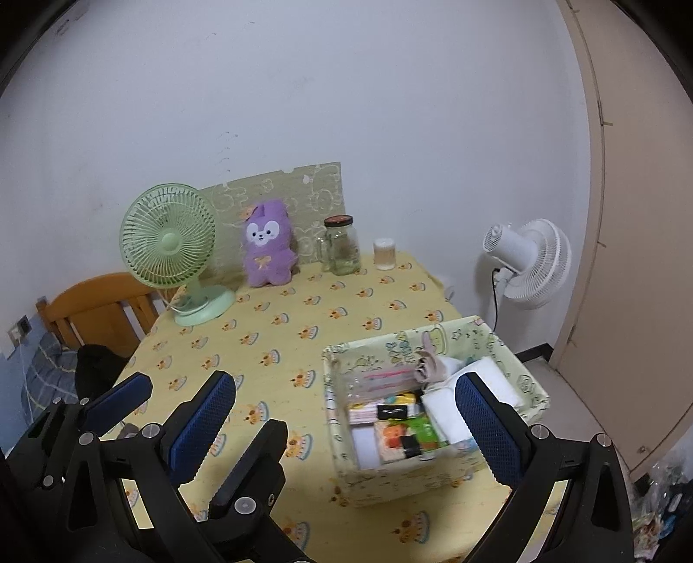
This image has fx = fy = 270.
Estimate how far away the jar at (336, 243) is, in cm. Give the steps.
Actual span ≈ 14.9 cm
Edge pixels: (332, 216), (342, 275)
Apparent span = √((342 − 332)² + (275 − 216)²) = 60 px
Depth = focal length × actual span ÷ apparent span = 270 × 14.9 ÷ 60 = 67.0 cm
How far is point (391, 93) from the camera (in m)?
0.562
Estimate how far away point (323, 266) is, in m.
0.733
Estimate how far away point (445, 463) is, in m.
0.171
